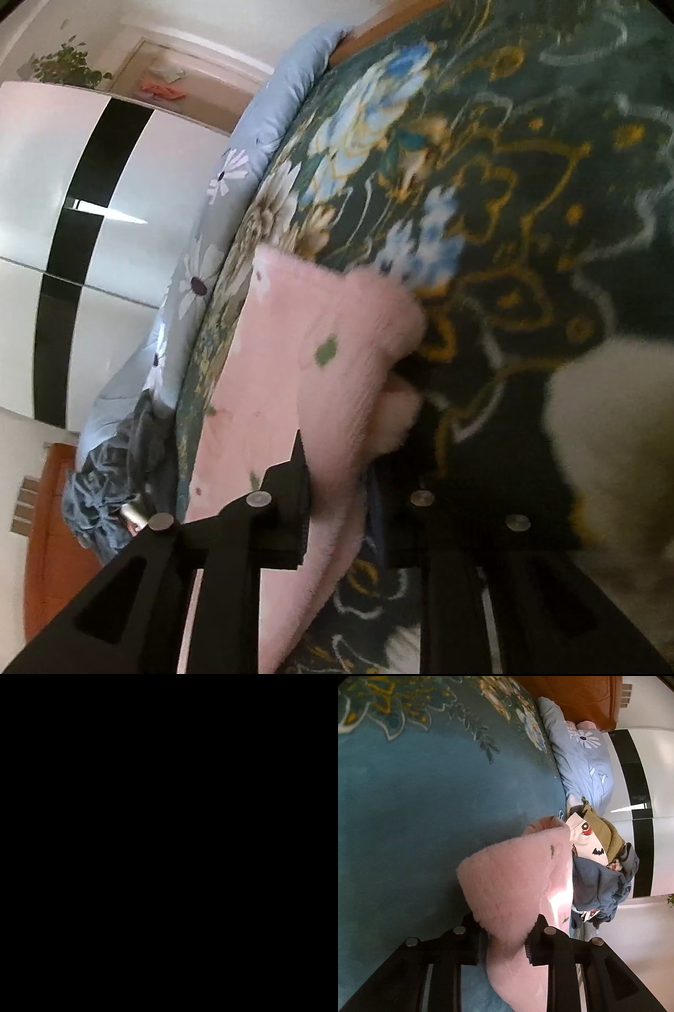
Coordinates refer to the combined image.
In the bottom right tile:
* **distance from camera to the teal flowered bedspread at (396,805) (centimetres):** 8
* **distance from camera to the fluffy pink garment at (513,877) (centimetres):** 9
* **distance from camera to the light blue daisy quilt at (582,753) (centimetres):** 74
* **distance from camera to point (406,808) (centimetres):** 9
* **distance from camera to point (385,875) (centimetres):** 7
